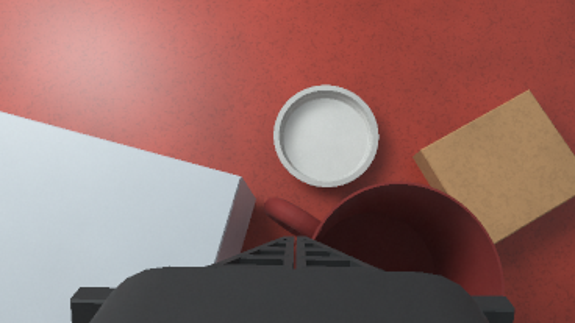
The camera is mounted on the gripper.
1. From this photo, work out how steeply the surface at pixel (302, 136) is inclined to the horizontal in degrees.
0°.
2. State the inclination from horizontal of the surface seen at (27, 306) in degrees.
0°.
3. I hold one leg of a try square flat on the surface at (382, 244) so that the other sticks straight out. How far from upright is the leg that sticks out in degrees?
0°.
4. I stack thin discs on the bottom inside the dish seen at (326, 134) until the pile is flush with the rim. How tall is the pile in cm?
0.9 centimetres.
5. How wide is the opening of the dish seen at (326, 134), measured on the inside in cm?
5.8 centimetres.
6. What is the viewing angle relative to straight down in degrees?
11°.
